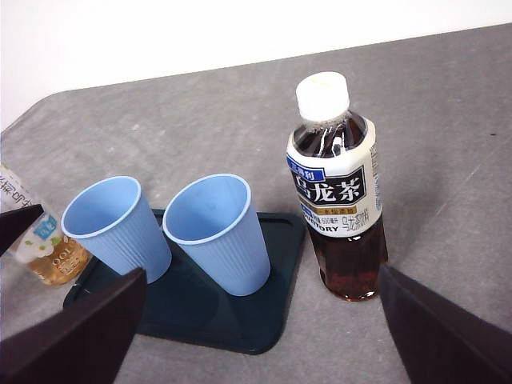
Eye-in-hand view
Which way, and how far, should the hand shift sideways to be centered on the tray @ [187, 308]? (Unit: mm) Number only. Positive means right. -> -78
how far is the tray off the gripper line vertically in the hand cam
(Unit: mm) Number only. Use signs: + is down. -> 177
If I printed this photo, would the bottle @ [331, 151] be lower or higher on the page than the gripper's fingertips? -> higher
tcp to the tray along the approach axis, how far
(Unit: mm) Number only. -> 200
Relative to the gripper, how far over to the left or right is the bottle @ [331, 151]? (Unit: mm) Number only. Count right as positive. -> 42
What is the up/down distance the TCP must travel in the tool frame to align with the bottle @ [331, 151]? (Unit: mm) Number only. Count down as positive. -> -14
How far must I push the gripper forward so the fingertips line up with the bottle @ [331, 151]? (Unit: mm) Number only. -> 112
